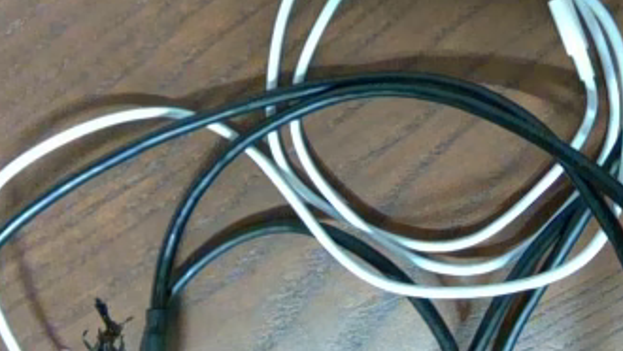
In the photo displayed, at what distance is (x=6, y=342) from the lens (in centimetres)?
21.5

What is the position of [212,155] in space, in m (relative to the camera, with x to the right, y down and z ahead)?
(-0.029, -0.006, 0.197)

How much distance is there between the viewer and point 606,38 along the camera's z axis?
0.549ft

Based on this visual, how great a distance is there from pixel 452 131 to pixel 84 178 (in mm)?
112

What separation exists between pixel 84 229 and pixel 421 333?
111 mm

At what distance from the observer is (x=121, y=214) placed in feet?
0.671

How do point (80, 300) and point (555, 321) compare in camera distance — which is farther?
point (80, 300)

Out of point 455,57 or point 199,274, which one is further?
point 199,274

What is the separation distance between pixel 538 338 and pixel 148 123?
13.8cm

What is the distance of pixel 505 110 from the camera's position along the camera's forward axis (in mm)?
172

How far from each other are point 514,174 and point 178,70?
10.7cm

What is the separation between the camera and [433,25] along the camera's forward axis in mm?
179

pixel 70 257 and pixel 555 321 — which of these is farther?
pixel 70 257

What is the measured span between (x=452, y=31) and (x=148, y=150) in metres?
0.098

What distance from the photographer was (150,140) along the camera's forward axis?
0.194 metres

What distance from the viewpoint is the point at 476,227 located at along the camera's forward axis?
0.182 m

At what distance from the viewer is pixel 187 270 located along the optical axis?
201 mm

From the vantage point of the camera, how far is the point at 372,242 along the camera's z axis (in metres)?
0.189

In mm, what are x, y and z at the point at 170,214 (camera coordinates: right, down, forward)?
(-42, 12, 202)

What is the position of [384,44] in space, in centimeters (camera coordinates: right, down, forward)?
(2.2, -3.9, 18.3)

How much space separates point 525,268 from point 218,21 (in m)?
0.120
